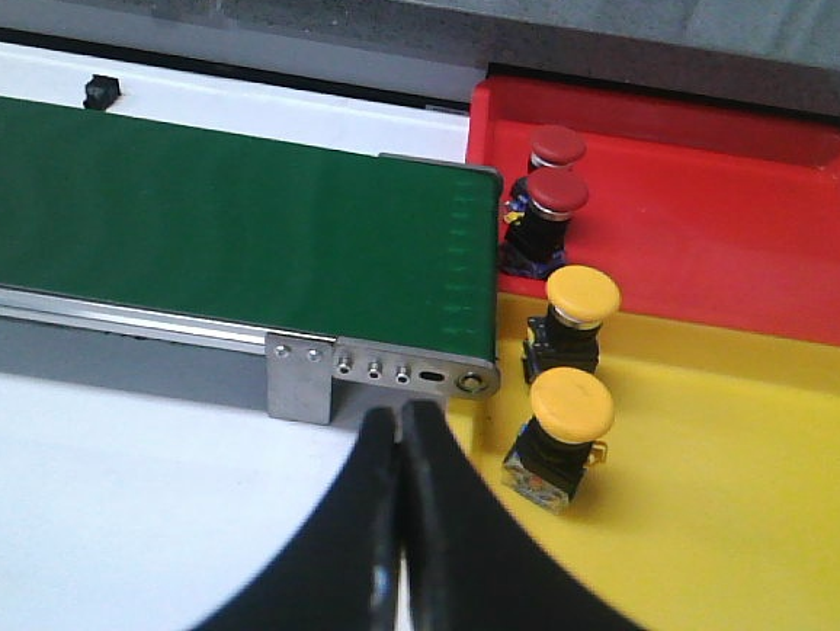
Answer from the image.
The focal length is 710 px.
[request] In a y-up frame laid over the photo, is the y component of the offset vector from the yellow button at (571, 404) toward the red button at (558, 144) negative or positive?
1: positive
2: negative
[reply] 1
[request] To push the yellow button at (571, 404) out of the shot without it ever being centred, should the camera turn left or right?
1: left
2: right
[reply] 1
